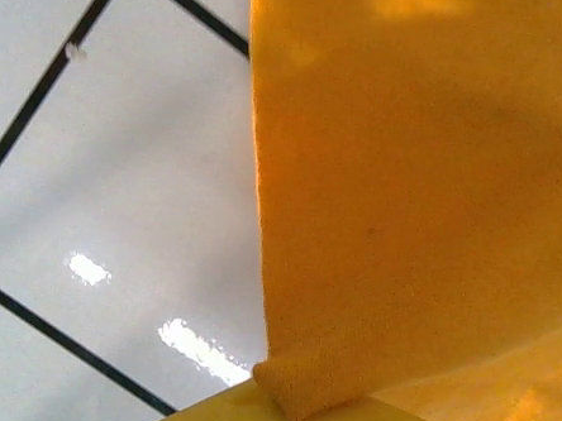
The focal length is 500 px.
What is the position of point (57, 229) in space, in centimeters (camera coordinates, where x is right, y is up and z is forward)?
(-6.4, -0.5, 14.3)

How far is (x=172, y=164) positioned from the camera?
14.0cm

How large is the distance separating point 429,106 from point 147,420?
12.4cm

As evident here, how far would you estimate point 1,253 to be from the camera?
0.473 feet

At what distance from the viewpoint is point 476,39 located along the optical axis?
0.432 feet

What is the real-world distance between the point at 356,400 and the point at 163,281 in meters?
0.081

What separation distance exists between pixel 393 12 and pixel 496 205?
0.060m

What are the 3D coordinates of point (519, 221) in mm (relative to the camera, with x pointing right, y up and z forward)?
(66, -3, 138)

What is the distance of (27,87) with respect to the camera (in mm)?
137

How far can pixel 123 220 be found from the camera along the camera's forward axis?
0.143 metres

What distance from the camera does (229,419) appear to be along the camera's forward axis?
2.85 inches

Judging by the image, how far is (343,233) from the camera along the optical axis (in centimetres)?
13.9

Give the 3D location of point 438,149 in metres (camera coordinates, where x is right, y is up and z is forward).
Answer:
(0.043, 0.017, 0.138)

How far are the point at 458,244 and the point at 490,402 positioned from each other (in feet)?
0.156

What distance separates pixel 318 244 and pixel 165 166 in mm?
48

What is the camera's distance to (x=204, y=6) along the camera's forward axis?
0.438 feet

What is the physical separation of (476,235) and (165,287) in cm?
9.0

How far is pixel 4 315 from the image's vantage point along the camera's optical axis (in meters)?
0.147
